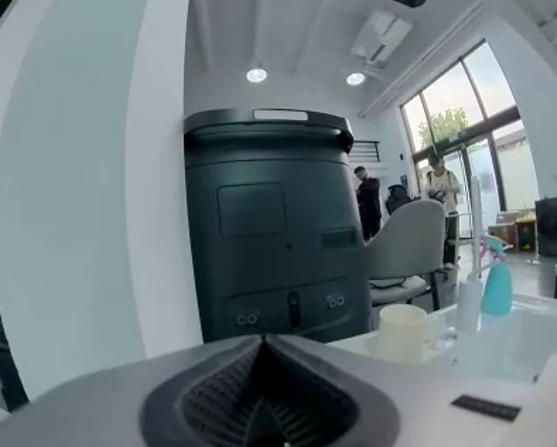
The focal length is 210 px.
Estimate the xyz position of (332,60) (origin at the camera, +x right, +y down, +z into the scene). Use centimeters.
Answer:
(141.9, -408.6, 461.0)

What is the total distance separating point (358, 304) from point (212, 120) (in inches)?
23.11

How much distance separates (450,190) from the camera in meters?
2.43

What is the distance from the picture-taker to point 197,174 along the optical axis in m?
0.46

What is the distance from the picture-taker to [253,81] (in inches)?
189.80

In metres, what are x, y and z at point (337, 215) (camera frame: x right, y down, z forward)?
(0.153, -0.021, 0.550)

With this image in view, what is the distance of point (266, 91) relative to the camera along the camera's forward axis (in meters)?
5.10

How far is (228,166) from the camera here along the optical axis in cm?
47.4

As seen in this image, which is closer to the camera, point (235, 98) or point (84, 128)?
point (84, 128)

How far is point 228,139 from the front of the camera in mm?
471

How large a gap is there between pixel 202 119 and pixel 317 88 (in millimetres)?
6157

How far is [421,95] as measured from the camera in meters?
4.62

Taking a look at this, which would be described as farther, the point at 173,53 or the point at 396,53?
the point at 396,53

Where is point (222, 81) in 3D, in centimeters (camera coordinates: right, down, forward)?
(-137.8, -370.5, 486.3)

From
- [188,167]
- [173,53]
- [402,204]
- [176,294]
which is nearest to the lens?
[176,294]

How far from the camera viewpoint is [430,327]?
0.39 metres

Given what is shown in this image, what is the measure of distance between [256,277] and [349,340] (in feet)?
0.78

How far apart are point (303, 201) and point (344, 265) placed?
19.7 centimetres

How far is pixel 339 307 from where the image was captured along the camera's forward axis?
0.53 metres

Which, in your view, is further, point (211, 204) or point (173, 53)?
point (211, 204)

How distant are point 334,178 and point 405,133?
6.29 meters

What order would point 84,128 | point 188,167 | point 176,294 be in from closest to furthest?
point 84,128 → point 176,294 → point 188,167

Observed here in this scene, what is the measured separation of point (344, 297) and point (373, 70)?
6392mm
